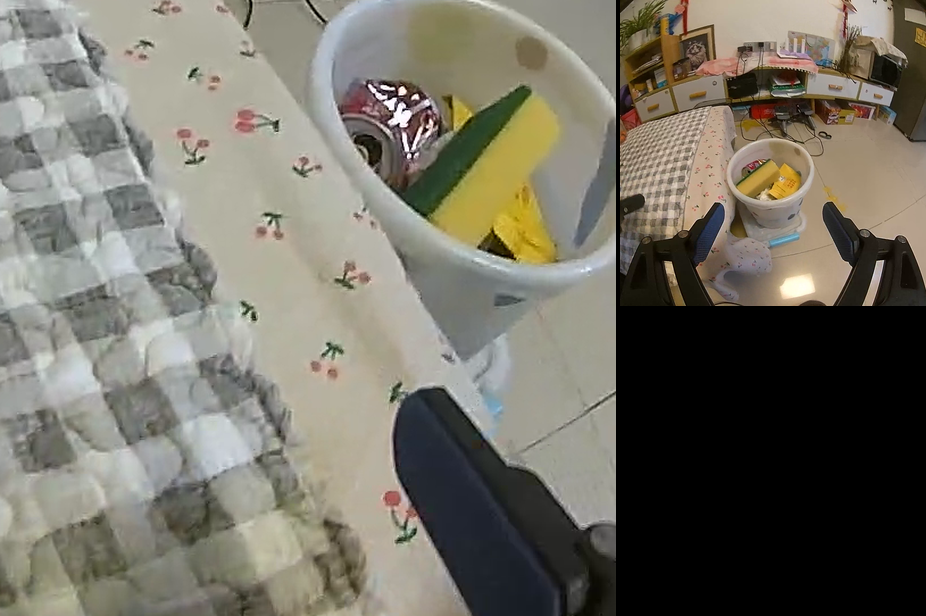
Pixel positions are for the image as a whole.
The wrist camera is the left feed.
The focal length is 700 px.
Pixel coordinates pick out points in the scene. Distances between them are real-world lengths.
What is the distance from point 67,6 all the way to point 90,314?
0.147 m

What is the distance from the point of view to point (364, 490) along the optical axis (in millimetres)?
208

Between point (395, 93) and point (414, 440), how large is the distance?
0.976 ft

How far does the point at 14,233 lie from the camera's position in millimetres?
203

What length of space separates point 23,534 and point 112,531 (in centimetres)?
2.3

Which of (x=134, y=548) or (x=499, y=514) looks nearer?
(x=499, y=514)

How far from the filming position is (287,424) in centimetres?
20.3

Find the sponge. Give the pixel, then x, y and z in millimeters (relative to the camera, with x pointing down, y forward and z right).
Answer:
(491, 163), at (-58, 290, 81)

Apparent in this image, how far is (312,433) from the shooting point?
0.211 meters

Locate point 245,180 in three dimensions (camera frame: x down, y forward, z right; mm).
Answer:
(-46, 249, -22)

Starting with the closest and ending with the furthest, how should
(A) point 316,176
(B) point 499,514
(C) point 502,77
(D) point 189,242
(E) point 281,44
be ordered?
(B) point 499,514, (D) point 189,242, (A) point 316,176, (C) point 502,77, (E) point 281,44

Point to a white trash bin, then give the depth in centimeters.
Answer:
(607, 250), 30.1 centimeters

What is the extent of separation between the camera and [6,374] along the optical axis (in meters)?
0.181

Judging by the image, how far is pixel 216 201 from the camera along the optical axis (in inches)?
9.52

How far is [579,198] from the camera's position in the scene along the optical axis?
0.381m

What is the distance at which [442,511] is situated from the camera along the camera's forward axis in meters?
0.101

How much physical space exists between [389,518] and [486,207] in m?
0.141

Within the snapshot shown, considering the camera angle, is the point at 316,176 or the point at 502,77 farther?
the point at 502,77

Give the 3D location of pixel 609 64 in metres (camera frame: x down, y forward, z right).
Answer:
(-0.347, 0.986, 0.498)
